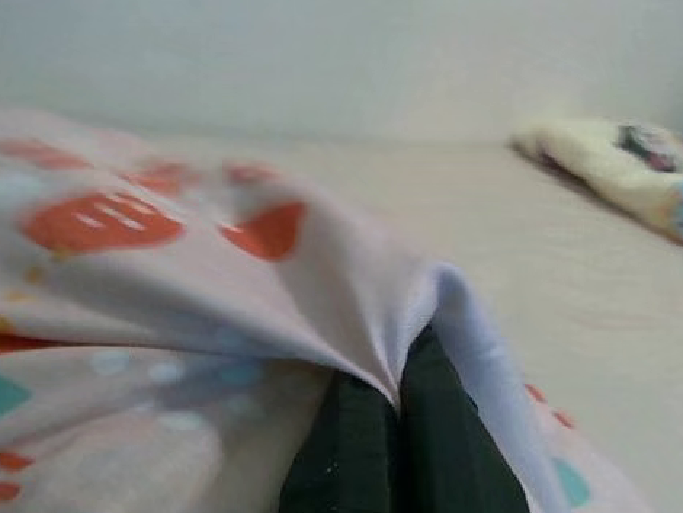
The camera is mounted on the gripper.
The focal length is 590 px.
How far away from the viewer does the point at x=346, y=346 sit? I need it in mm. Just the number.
96

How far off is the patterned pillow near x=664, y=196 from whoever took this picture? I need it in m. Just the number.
1.064

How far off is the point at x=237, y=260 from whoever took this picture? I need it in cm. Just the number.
11.6

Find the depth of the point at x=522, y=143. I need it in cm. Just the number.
118.3

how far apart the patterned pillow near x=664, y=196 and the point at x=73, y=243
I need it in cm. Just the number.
114.3

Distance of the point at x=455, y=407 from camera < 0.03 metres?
no

